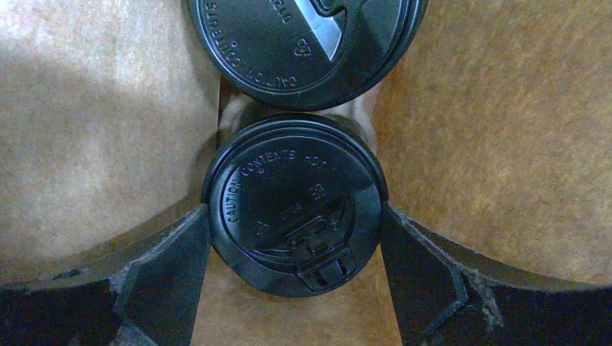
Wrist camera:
Question: Say how much deeper the point at (267, 287) sits than the point at (59, 300).
A: 3.0 cm
B: 4.4 cm
C: 6.4 cm
D: 9.3 cm
Answer: D

Question: does the point at (251, 233) sit further than 30 cm away from the lens
A: Yes
B: No
Answer: B

Question: From this vantage point, how far off is the point at (386, 30)?
A: 12.2 cm
B: 21.8 cm
C: 6.8 cm
Answer: A

